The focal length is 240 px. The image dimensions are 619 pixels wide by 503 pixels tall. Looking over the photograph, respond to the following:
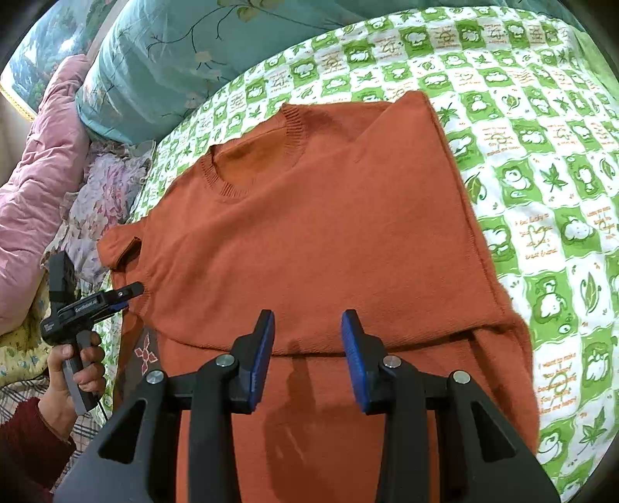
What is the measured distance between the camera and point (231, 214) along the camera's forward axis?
226mm

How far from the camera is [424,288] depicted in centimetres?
12.7

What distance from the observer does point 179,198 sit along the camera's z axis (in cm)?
33.2

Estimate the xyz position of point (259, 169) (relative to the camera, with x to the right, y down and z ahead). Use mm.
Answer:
(-57, -103, 270)

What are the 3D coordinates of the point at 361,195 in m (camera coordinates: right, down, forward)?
(0.040, -0.044, 0.170)

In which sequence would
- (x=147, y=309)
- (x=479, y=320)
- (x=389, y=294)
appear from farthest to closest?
1. (x=147, y=309)
2. (x=389, y=294)
3. (x=479, y=320)

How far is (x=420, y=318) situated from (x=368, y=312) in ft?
0.107

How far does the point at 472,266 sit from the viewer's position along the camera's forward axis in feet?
0.382

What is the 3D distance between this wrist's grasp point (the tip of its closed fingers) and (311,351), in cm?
3.6

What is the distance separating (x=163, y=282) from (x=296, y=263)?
0.628 ft

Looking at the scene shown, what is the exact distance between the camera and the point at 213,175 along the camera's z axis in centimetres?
30.5

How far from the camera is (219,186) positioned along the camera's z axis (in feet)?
0.969

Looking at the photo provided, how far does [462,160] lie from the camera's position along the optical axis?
0.510 feet

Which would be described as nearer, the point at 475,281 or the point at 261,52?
the point at 475,281

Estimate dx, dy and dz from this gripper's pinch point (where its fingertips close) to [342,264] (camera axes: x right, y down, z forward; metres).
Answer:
(0.023, -0.030, 0.032)

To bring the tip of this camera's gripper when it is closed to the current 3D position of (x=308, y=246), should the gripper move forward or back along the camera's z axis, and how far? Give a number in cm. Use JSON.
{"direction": "forward", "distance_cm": 5.1}

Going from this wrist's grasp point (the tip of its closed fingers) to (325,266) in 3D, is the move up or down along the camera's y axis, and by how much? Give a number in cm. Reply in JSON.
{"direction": "up", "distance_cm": 2.8}

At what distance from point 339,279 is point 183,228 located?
24.7 cm

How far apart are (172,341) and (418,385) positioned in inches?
10.15

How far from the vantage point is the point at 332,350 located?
0.475ft

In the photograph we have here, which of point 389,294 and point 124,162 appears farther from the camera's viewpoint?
point 124,162

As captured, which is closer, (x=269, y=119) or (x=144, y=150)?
(x=269, y=119)

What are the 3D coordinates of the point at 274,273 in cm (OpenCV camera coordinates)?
(-2.5, 1.5, 18.7)

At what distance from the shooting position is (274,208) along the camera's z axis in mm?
210

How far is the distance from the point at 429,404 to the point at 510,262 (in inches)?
4.33

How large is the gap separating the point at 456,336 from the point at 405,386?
3.00 inches

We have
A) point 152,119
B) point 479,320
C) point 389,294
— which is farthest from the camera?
point 152,119
